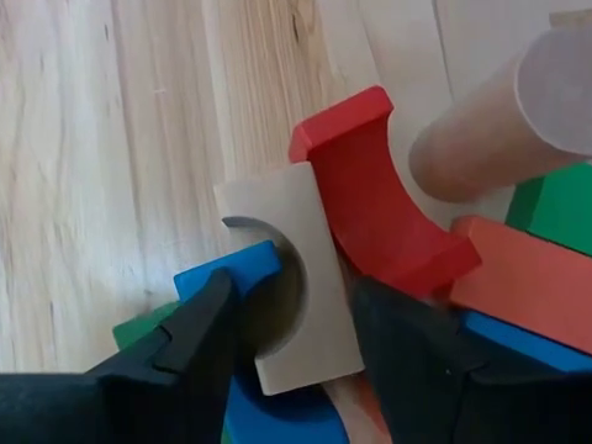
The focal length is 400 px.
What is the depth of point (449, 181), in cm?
11.2
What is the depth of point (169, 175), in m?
0.119
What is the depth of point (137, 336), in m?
0.102
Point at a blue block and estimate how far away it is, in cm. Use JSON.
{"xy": [286, 418], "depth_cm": 9.3}
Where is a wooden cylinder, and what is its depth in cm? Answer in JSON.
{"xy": [555, 111], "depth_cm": 7.6}
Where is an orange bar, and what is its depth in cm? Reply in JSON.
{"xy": [571, 297], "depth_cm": 10.8}
